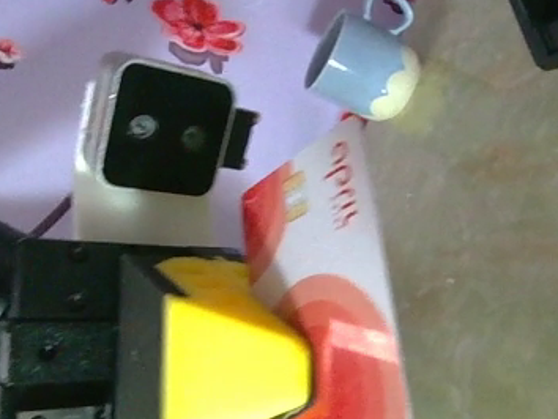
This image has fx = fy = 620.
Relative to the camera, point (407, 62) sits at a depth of 60.8 cm.
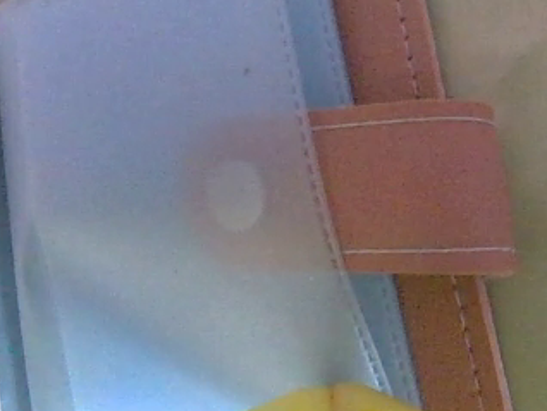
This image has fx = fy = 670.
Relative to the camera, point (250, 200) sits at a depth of 9.1 cm.
